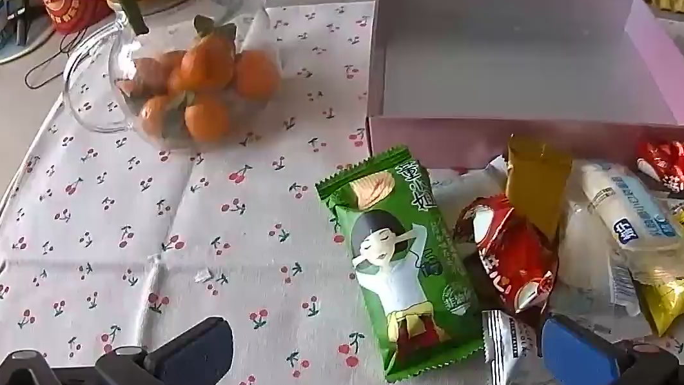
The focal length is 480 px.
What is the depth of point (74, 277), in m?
0.277
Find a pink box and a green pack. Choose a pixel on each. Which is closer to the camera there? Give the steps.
Pink box: pixel (474, 60), depth: about 38.5 cm
Green pack: pixel (417, 293), depth: about 21.2 cm
Depths: 21.2 < 38.5
Closer to the camera: green pack
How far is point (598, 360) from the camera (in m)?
0.101
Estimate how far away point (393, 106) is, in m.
0.351
